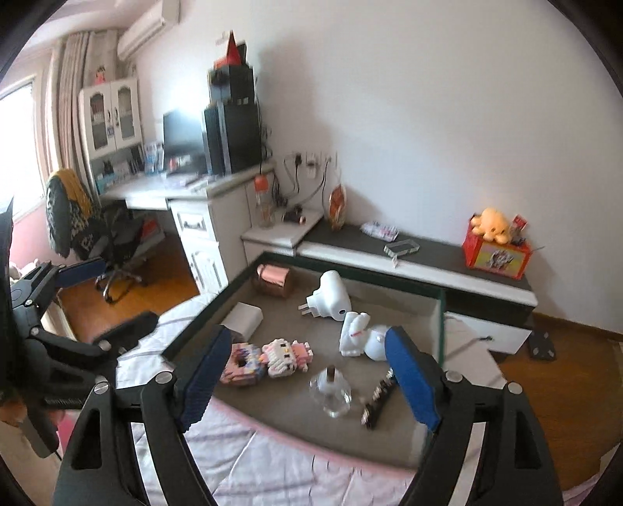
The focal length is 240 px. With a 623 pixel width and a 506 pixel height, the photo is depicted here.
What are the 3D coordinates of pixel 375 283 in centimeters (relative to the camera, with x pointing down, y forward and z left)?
(2.3, 32.6, -9.6)

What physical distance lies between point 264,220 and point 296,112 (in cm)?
60.3

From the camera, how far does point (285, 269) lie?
1.161ft

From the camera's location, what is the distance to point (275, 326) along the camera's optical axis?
317 millimetres

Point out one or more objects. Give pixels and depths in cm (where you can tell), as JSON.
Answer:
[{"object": "dark tower", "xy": [234, 129], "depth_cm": 95.8}, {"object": "wall", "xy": [428, 117], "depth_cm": 82.4}, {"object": "window", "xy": [20, 148]}]

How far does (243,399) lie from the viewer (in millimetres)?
228

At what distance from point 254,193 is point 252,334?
0.977m

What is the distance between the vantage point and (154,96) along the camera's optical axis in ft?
4.304

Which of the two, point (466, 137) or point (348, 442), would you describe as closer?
point (348, 442)

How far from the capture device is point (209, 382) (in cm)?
8.4

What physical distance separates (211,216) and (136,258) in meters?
1.357

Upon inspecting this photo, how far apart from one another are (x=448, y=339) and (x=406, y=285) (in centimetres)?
9.9

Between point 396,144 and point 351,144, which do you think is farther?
point 351,144

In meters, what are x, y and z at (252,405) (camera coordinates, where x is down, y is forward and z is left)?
(0.149, 0.223, 0.058)

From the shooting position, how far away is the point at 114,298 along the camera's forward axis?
1.407 metres

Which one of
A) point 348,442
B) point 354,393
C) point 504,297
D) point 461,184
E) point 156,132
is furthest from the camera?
point 156,132

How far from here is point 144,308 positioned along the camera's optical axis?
132.8 cm

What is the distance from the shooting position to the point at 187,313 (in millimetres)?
343
